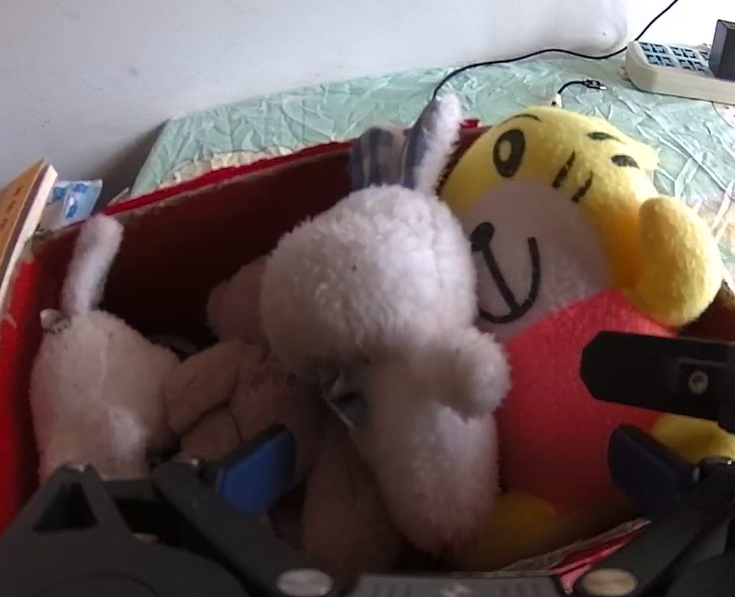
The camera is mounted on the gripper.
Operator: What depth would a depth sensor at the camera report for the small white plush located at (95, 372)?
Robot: It's 177 mm away.
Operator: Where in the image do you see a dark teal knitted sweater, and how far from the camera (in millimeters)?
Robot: There isn't a dark teal knitted sweater in this view.
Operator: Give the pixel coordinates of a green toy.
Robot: I don't see the green toy anywhere in the frame.
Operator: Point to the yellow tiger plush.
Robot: (583, 261)
